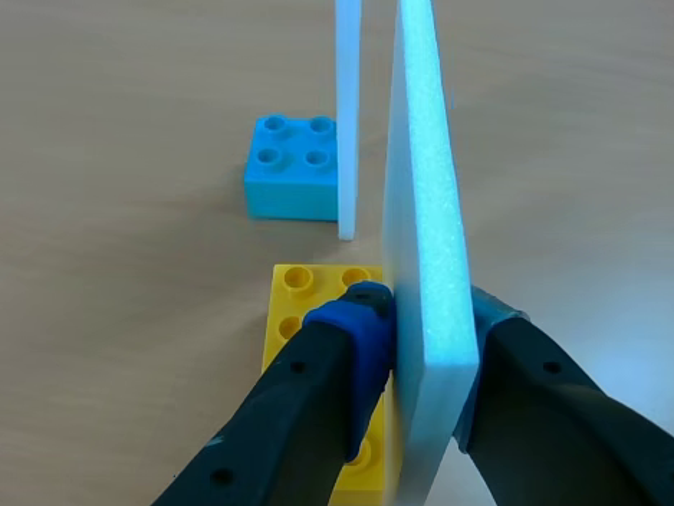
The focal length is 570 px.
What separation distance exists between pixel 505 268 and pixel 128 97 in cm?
16.6

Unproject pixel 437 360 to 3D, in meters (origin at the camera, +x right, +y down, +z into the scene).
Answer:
(0.013, 0.014, 0.073)

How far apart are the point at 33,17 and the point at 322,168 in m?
0.17

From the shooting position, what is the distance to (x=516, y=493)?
91 mm

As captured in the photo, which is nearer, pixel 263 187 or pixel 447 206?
pixel 447 206

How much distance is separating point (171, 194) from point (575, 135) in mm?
162

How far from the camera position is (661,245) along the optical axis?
0.20 metres

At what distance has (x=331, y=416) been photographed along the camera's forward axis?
94 millimetres

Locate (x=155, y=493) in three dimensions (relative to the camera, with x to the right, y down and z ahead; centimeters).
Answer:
(-4.8, 6.3, 14.7)

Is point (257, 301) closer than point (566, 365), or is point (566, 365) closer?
point (566, 365)

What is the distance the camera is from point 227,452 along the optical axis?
71mm

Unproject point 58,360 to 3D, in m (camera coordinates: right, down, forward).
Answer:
(-0.083, 0.032, 0.169)

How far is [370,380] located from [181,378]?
3.11 inches

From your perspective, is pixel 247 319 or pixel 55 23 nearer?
pixel 247 319

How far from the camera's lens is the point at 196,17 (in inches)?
10.70

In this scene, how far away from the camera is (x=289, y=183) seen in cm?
18.8

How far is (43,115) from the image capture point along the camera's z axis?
0.759ft

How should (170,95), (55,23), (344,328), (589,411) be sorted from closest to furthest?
(589,411), (344,328), (170,95), (55,23)

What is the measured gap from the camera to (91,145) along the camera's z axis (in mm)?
222

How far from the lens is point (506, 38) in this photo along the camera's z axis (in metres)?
0.27

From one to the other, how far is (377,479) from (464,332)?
0.263 ft

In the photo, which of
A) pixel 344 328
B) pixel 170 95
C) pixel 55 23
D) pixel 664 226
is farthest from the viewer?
pixel 55 23

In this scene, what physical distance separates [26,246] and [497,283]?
0.16 metres
